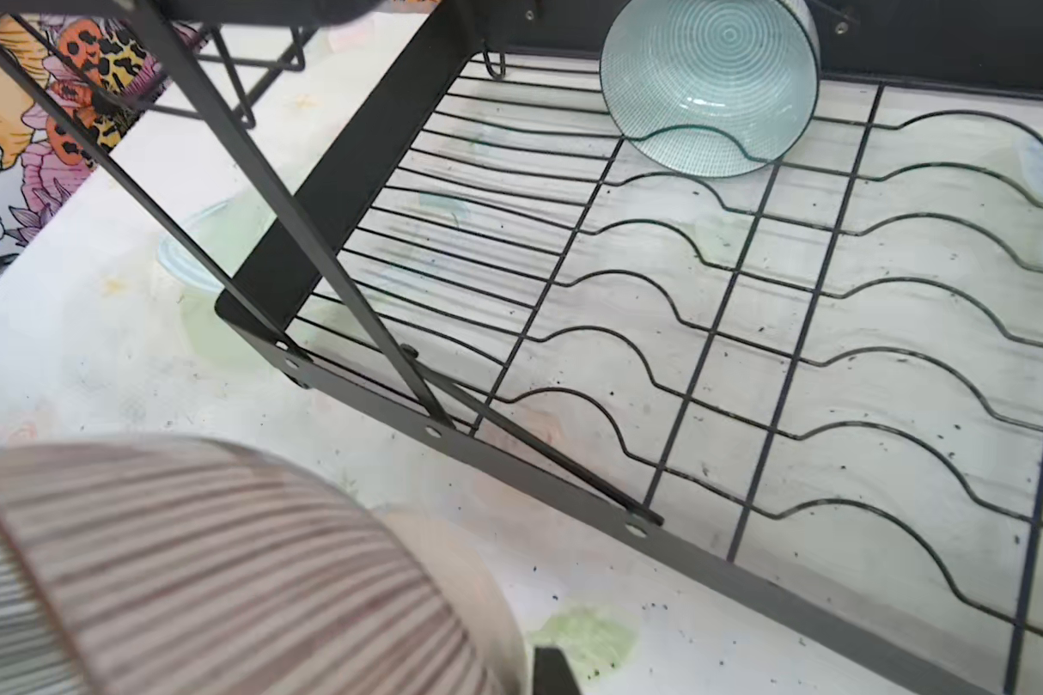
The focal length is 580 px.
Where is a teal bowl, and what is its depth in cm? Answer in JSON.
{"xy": [711, 44], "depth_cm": 30.9}
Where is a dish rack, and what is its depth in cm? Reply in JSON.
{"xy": [906, 376], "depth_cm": 24.2}
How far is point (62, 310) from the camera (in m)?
0.48
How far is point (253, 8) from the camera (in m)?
0.10
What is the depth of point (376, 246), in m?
0.40
